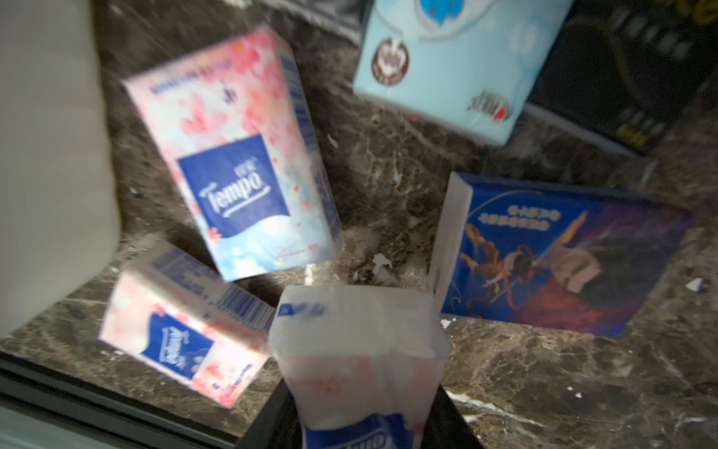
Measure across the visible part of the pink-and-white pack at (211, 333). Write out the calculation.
Physical span ≈ 7.2 cm
Endpoints: (117, 281), (264, 362)
Span in the image = √((264 − 117)² + (362 − 281)²) = 168 px
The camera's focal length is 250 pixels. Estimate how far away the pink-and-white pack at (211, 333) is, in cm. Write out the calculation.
Depth = focal length × physical span / span in the image = 250 × 7.2 / 168 = 10.7 cm
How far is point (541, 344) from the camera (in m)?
0.138
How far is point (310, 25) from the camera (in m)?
0.092
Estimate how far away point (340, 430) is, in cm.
6.9
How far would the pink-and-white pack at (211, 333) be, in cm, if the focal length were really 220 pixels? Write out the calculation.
Depth = focal length × physical span / span in the image = 220 × 7.2 / 168 = 9.4 cm
